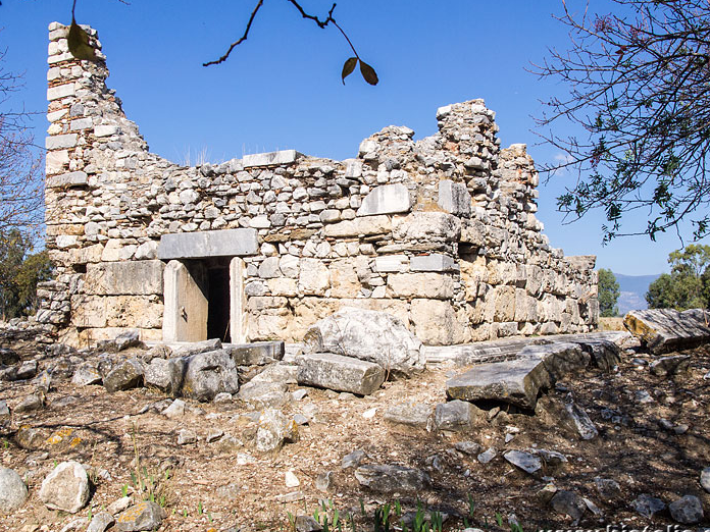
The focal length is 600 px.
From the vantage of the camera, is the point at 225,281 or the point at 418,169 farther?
the point at 225,281

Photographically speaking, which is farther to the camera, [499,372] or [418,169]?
[418,169]

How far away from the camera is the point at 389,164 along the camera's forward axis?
7365 millimetres

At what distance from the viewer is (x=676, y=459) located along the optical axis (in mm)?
4448

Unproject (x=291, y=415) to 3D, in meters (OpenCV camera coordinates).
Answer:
(-0.56, 1.31, 5.25)

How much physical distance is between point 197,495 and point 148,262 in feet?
17.8

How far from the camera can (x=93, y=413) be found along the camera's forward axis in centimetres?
527

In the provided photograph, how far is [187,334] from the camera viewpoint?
28.4 feet

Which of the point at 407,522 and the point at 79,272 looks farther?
the point at 79,272

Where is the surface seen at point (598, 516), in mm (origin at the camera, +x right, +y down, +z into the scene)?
(1468, 1511, 3650)

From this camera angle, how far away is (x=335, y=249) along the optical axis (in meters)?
7.69

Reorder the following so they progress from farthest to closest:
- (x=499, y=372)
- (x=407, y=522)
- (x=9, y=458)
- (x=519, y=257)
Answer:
(x=519, y=257)
(x=499, y=372)
(x=9, y=458)
(x=407, y=522)

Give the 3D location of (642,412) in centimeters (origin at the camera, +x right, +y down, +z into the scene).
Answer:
(247, 126, 519)

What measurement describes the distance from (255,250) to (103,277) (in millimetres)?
2702

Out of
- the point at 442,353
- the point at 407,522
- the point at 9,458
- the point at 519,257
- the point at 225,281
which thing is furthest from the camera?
the point at 225,281

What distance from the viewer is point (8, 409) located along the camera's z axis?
16.8ft

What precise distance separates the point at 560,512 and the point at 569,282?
27.1 ft

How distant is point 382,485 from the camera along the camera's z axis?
398 cm

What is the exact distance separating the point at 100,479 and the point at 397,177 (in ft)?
15.5

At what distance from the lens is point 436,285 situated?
7000 millimetres

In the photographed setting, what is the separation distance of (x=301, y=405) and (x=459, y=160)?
3.96 m

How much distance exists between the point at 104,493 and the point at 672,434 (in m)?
4.26

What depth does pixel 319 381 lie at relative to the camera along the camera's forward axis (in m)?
5.95
